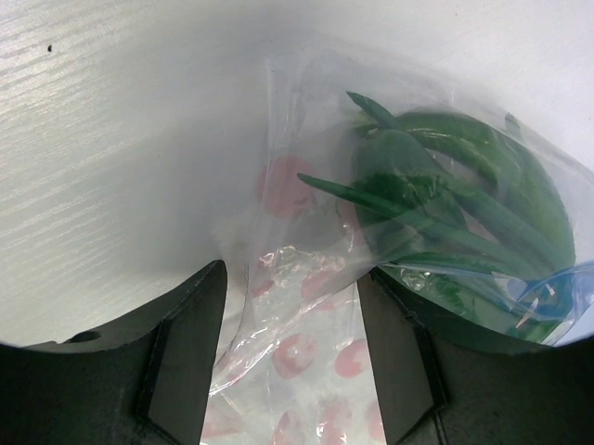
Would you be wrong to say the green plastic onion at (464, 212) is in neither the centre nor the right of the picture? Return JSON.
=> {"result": "yes"}
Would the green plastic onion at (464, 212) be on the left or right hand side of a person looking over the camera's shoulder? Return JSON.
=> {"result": "right"}
